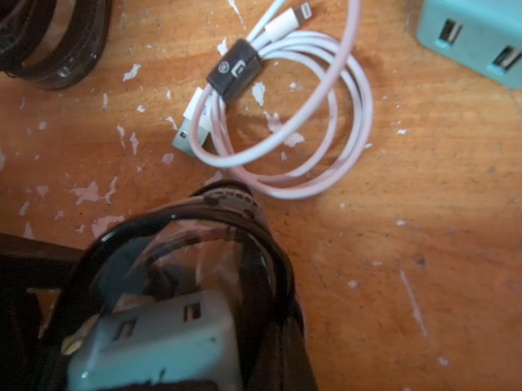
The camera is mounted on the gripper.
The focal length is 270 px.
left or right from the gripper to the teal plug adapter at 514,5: right
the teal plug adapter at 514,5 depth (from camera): 3 in
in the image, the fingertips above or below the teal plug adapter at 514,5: below
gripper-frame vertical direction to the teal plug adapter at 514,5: up
